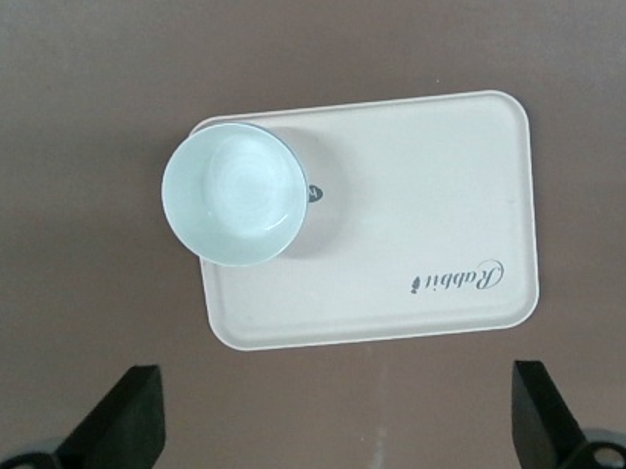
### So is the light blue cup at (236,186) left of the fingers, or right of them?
left

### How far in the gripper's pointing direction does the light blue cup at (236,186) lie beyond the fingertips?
358 mm

